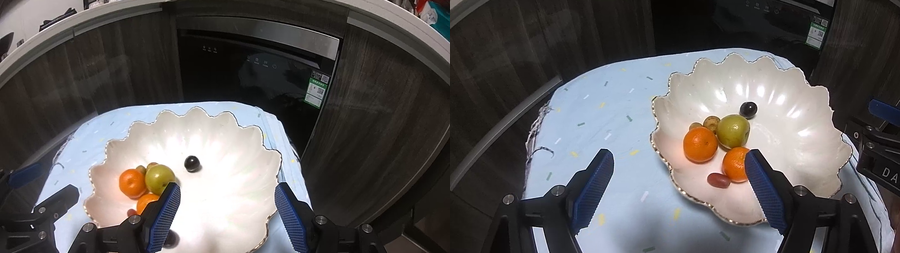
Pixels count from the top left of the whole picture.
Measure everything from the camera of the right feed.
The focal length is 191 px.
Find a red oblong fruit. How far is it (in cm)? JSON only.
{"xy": [718, 180], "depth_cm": 21.4}
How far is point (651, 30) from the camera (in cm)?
73.3
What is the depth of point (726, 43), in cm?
56.9
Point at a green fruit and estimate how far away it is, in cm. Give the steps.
Pixel: (733, 131)
Endpoints: (716, 128), (749, 135)
Size in pixels = sqrt((749 - 716)^2 + (135 - 128)^2) = 34 px
Actual size: about 4.5 cm
Distance from the camera = focal length * actual size / size in pixels = 191 * 4.5 / 34 = 25.3 cm
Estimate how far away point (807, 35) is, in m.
0.388
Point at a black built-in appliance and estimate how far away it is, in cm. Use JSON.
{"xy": [744, 18], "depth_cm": 47.8}
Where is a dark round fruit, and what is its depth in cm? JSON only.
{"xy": [748, 109], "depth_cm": 28.8}
